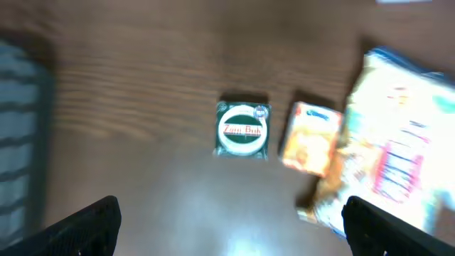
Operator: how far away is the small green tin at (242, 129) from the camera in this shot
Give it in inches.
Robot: 10.5
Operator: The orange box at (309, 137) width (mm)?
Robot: 57
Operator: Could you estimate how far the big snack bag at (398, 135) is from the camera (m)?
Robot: 0.247
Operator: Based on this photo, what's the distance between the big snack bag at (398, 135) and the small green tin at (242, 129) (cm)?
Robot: 16.9
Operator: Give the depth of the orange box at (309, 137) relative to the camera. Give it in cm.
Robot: 25.7
